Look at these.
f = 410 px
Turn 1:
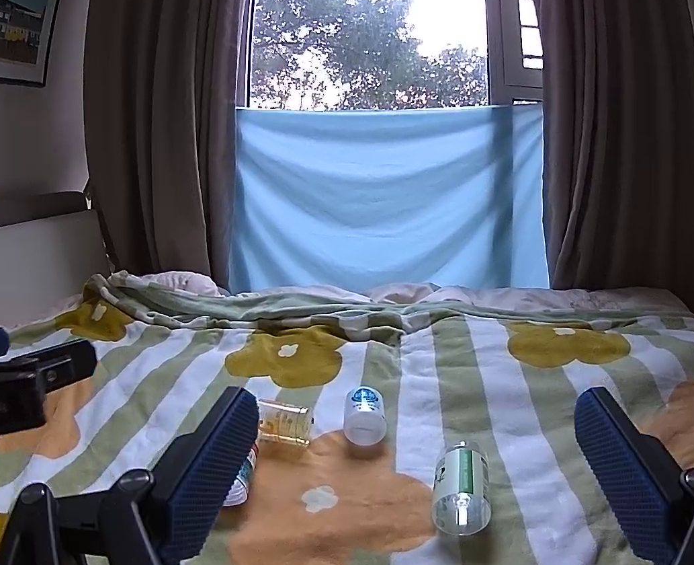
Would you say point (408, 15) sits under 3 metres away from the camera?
yes
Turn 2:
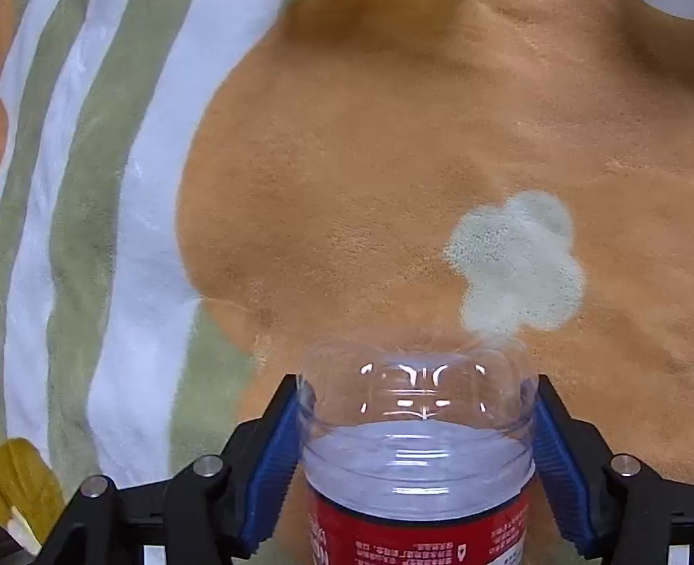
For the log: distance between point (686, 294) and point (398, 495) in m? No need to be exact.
0.1 metres
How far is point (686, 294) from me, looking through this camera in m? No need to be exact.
0.1 metres
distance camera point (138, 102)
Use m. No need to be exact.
0.2 metres
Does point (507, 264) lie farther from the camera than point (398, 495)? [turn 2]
yes
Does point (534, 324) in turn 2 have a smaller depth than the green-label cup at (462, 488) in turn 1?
yes
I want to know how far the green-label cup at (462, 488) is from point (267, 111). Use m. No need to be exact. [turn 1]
1.3 metres
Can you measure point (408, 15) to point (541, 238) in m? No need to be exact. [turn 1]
0.9 metres
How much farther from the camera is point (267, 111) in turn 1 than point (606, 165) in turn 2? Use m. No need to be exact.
1.2 metres
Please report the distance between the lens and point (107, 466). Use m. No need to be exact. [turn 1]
0.5 metres
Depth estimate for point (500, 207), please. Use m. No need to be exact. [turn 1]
1.3 metres
